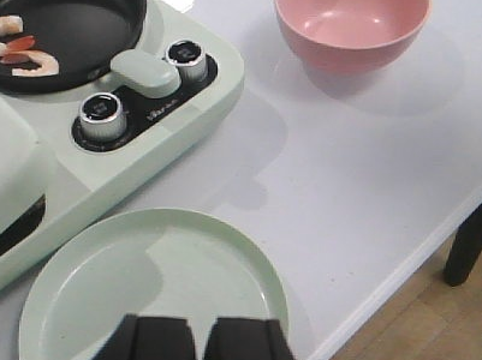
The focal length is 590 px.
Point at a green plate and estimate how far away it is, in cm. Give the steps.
Location: (154, 289)
Opposite edges: (20, 324), (269, 261)
Size in the image = sqrt((269 - 20)^2 + (324 - 261)^2) = 257 px
True size: about 17.8 cm
Depth = focal length * true size / size in the image = 590 * 17.8 / 257 = 40.9 cm
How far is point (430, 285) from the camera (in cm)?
130.0
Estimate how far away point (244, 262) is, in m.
0.433
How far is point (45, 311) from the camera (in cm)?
41.5
